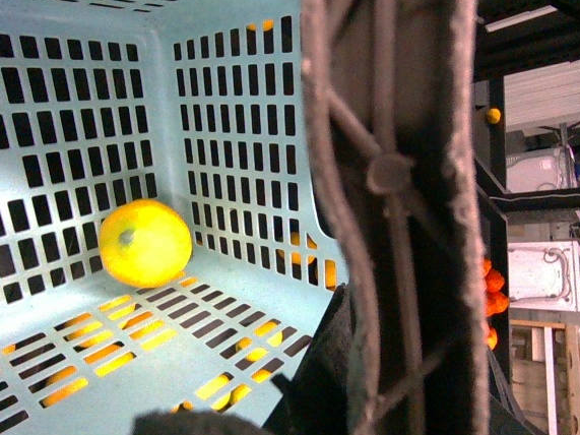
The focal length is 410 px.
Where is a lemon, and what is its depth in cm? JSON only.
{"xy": [144, 242], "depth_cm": 29.3}
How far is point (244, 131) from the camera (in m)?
0.298
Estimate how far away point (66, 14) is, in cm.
26.0
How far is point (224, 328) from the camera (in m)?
0.283
